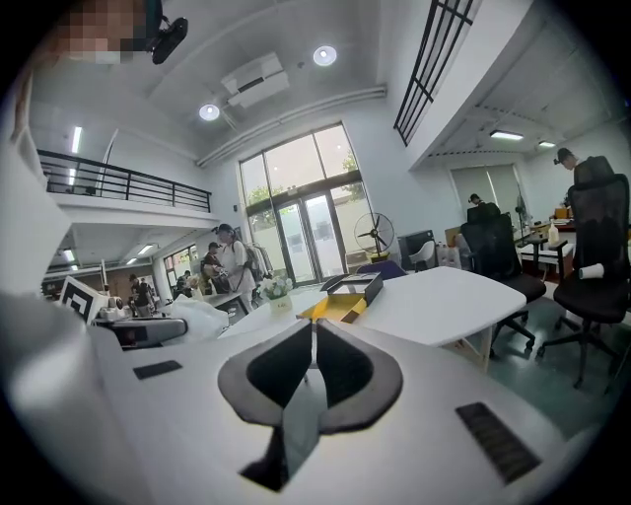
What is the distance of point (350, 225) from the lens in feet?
10.43

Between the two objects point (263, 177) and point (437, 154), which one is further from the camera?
point (263, 177)

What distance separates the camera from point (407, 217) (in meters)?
2.74

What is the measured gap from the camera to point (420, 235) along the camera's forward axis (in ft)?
7.07

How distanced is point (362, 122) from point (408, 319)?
4.01 metres

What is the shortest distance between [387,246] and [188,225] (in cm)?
422.1

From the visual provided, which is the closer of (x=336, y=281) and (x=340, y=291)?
(x=340, y=291)

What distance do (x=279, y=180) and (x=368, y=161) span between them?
83.33 inches

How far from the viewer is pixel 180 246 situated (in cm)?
386.5

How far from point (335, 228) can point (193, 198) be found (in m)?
3.70

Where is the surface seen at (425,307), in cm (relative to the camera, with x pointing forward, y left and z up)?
(36.5, -31.1, -17.6)

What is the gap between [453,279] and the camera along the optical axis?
18.01 inches

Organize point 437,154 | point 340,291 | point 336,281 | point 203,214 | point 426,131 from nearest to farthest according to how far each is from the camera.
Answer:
point 340,291 < point 336,281 < point 426,131 < point 437,154 < point 203,214

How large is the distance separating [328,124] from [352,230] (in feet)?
9.15

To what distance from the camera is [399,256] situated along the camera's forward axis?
2.55m

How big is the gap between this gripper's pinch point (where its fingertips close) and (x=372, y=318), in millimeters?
381

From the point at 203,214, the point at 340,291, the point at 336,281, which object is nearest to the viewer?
the point at 340,291

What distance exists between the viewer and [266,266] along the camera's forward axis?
3.27 m

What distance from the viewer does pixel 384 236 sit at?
2.41 m

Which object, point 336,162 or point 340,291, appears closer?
point 340,291

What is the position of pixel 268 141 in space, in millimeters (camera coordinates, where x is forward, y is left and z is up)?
(3240, 1291, 2704)

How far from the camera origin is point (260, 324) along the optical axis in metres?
0.53

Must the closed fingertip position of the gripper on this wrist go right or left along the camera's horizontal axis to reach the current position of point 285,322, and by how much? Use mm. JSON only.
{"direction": "left", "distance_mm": 120}

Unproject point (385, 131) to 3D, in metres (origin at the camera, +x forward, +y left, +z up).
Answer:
(2.683, -1.500, 2.593)

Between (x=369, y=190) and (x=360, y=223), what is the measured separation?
70.5cm

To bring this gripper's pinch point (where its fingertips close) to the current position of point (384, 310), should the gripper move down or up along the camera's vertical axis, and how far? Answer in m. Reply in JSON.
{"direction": "down", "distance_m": 0.149}

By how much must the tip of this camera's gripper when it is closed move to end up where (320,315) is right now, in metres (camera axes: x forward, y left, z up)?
(0.423, -0.014, -0.203)
